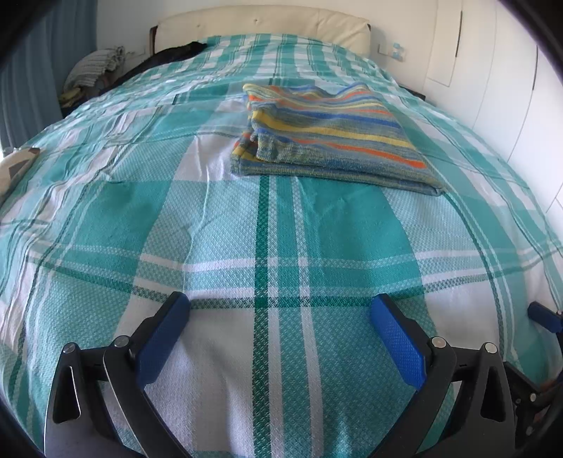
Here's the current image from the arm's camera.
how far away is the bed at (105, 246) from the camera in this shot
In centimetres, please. ~10.9 cm
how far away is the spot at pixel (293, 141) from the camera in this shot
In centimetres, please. ~16.8 cm
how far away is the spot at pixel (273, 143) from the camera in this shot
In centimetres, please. ~15.8 cm
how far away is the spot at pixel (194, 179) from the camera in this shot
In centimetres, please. ~15.8 cm
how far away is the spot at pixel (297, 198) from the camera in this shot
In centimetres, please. ~14.9 cm
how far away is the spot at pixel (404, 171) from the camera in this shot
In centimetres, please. ~16.5 cm
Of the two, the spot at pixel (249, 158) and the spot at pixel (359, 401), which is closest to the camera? the spot at pixel (359, 401)
